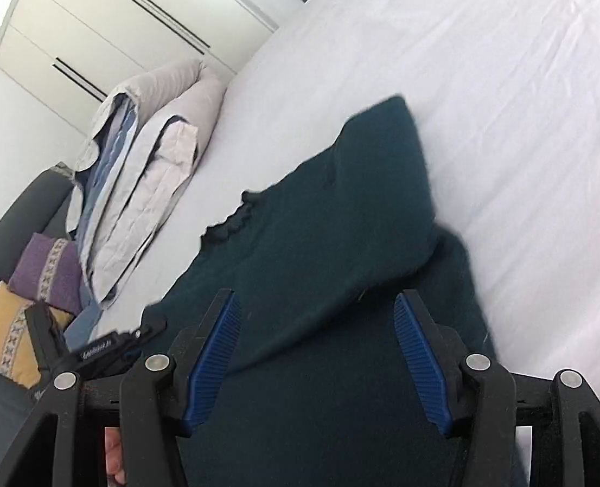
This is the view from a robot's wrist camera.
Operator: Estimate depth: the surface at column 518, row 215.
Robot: The camera is 0.16 m from the surface at column 518, row 215.
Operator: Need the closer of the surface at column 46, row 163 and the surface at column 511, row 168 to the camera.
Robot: The surface at column 511, row 168, it seems.
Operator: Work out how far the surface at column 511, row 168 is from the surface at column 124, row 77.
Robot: 2.70 m
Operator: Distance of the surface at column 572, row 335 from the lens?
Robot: It's roughly 0.11 m from the lens.
